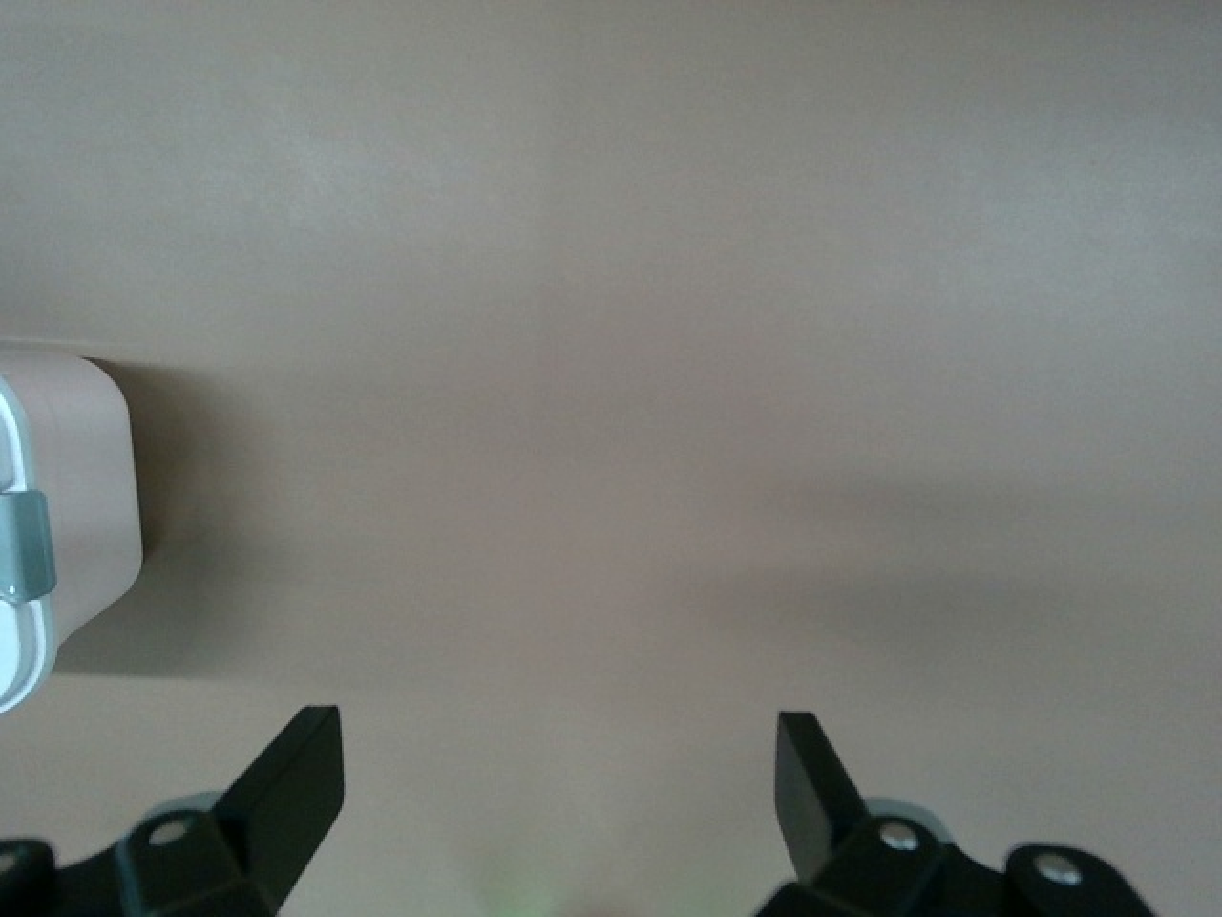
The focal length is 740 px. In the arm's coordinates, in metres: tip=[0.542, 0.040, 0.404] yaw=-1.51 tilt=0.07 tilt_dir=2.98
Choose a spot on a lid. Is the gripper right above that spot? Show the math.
Lid: at (27, 558)
Going straight down, the gripper lands at: (604, 440)
Gap right in the picture: about -0.331 m
Gap up in the picture: about -0.041 m
Picture right, in the arm's axes = (cos(yaw), sin(yaw)) = (cos(-1.51), sin(-1.51)) = (0.061, -0.998)
Picture up, in the arm's axes = (-sin(yaw), cos(yaw)) = (0.998, 0.061)
Move = gap right * picture right + gap up * picture up = -0.331 * (0.061, -0.998) + (-0.041) * (0.998, 0.061) = (-0.061, 0.328) m
New position = tip + move = (0.542, 0.040) + (-0.061, 0.328) = (0.481, 0.368) m
Distance to move = sqrt((-0.061)^2 + 0.328^2) = 0.334 m
Lined up (within 0.02 m)? 0.334 >= 0.02, so no
